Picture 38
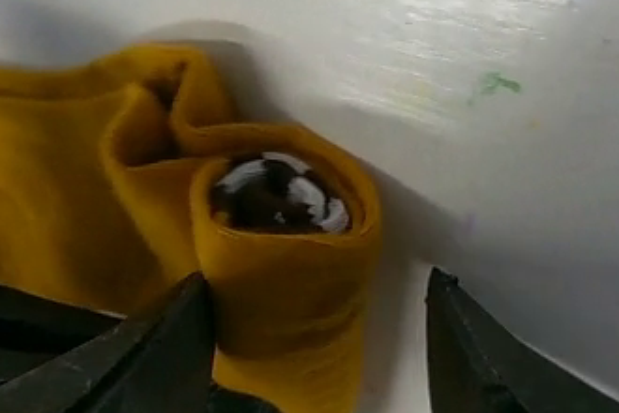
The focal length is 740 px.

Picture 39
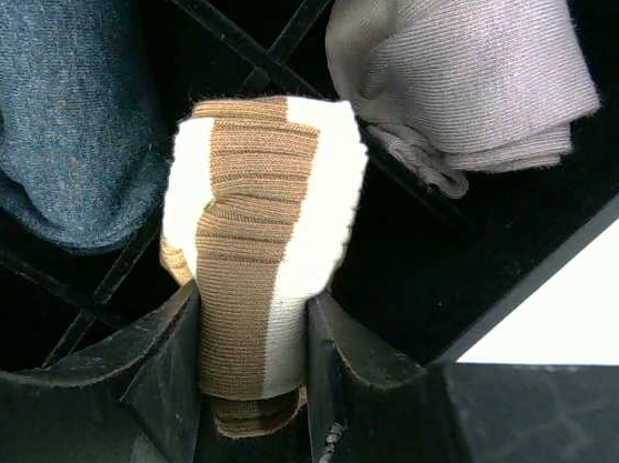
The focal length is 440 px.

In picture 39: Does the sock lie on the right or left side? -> Left.
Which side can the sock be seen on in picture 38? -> Left.
